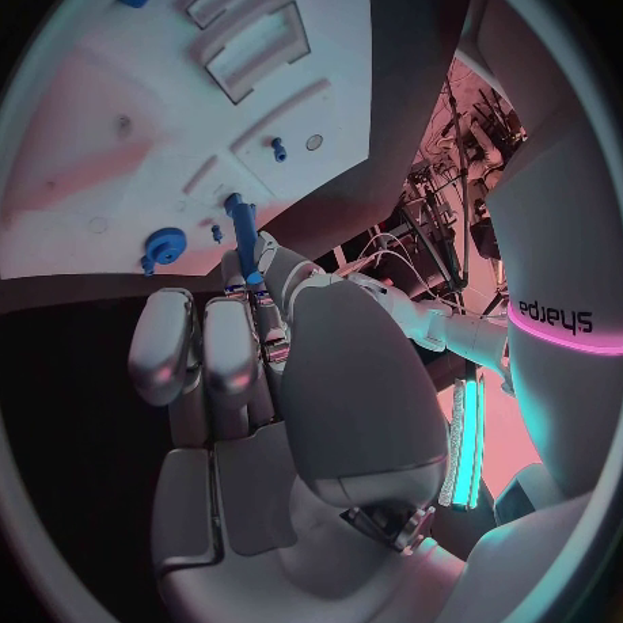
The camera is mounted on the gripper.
the spot at (344, 133) distance to camera: 19.4cm.
the spot at (321, 125) camera range: 16.7cm.
measured depth of the spot at (255, 181): 20.3cm.
